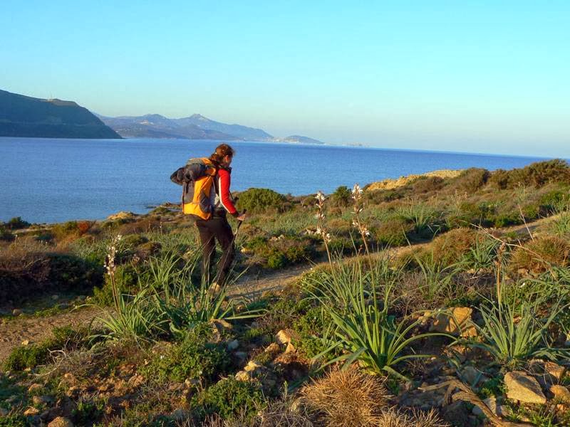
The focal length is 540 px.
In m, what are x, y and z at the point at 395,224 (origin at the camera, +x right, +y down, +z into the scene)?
(2.49, 0.25, 12.31)

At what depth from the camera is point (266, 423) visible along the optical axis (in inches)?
139

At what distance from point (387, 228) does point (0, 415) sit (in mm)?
9314

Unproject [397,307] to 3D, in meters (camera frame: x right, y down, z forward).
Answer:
(1.15, 0.96, 5.58)

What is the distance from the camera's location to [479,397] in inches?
153

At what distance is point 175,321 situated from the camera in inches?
221

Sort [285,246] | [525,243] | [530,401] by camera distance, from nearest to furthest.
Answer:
[530,401] → [525,243] → [285,246]

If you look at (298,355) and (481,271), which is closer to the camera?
(298,355)

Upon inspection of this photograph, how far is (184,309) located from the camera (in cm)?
577

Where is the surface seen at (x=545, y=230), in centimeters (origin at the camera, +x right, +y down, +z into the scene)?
(452, 29, 944)

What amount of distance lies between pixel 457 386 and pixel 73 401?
3053 mm

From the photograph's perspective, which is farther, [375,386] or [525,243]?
[525,243]

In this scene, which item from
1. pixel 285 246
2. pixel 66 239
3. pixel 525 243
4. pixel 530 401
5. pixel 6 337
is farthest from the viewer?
pixel 66 239

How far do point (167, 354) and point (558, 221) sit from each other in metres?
7.06

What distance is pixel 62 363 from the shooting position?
500 centimetres

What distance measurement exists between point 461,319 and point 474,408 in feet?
4.90

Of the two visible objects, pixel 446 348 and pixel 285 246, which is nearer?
pixel 446 348

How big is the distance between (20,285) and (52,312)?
116 centimetres

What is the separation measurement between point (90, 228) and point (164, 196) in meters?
34.1

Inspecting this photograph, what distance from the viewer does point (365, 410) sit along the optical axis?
362 cm

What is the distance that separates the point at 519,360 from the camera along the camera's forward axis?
4.24 meters

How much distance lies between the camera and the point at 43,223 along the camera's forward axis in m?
36.6

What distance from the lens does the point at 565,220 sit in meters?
8.66
